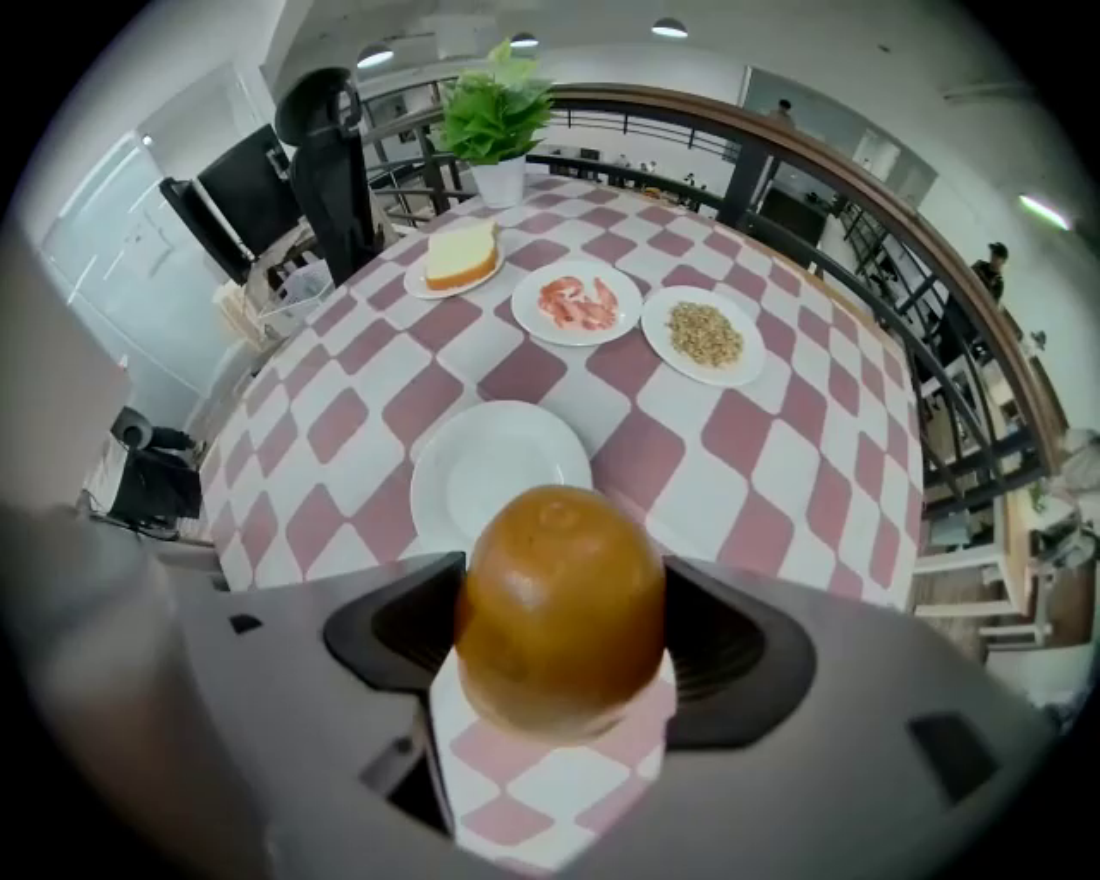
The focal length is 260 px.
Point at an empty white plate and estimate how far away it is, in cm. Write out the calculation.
Location: (501, 468)
Edges: (411, 512), (568, 426)
Size in pixels = √((568 - 411)² + (512 - 426)²) = 179 px
Actual size ≈ 15.6 cm
Depth = focal length × actual size / size in pixels = 260 × 15.6 / 179 = 22.7 cm
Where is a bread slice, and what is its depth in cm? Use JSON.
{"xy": [459, 258], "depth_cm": 30.0}
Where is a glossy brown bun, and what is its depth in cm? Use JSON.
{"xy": [559, 602], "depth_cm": 5.8}
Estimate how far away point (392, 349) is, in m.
0.282
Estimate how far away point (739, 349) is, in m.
0.256
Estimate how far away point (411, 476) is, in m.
0.222
